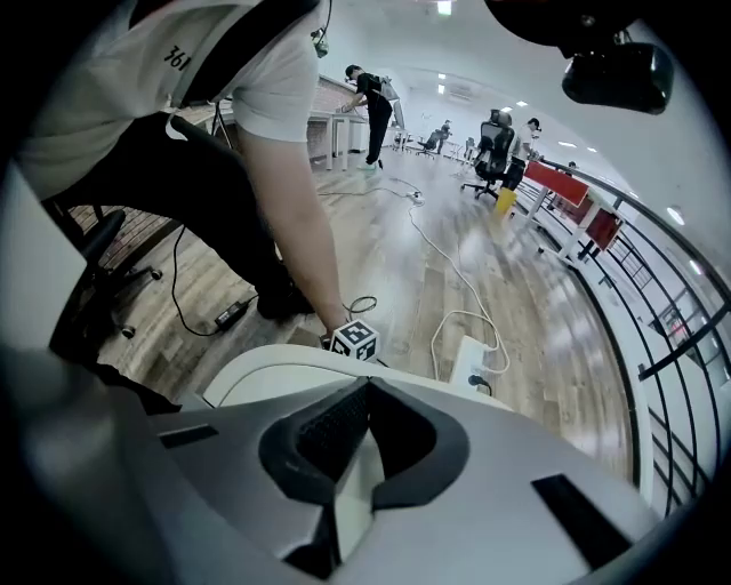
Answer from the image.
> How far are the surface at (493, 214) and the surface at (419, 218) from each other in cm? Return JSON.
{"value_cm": 121.4}
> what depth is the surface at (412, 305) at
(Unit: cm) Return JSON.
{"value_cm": 68.1}
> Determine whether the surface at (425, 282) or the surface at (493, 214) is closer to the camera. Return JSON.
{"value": "surface at (425, 282)"}
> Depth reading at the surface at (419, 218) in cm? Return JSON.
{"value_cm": 122.8}
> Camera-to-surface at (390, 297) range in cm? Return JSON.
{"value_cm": 69.6}
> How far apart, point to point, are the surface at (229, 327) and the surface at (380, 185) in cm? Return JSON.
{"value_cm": 188.5}
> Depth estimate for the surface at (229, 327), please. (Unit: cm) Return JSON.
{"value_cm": 53.3}
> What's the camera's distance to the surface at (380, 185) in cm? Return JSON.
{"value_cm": 170.7}
